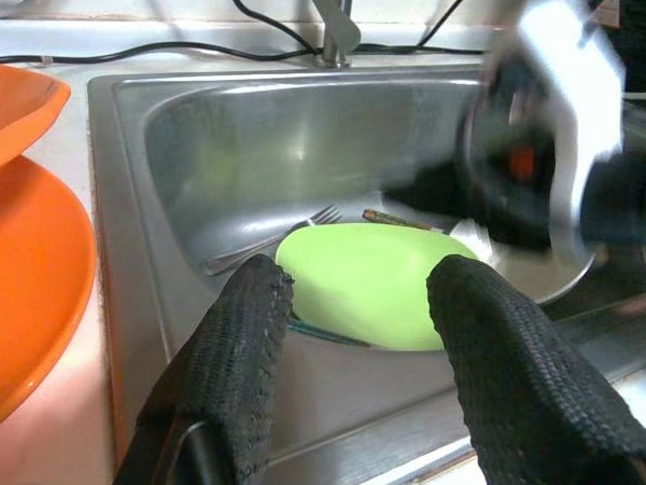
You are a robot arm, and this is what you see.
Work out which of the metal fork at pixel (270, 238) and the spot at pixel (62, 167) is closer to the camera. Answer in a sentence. When the metal fork at pixel (270, 238) and the spot at pixel (62, 167) are compared by distance to the camera, the closer is the spot at pixel (62, 167).
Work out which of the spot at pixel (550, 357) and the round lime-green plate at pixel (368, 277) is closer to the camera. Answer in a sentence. When the spot at pixel (550, 357) and the round lime-green plate at pixel (368, 277) are compared by distance to the camera, the closer is the spot at pixel (550, 357).
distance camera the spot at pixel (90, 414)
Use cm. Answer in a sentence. The spot at pixel (90, 414) has a depth from the camera of 13.8 cm.
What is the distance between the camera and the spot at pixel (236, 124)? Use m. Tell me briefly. The spot at pixel (236, 124) sits 0.437 m from the camera.
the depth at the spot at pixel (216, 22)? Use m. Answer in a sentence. The range from the camera to the spot at pixel (216, 22) is 0.489 m.
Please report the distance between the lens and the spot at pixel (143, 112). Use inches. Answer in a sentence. The estimated depth of the spot at pixel (143, 112) from the camera is 14.0 in.
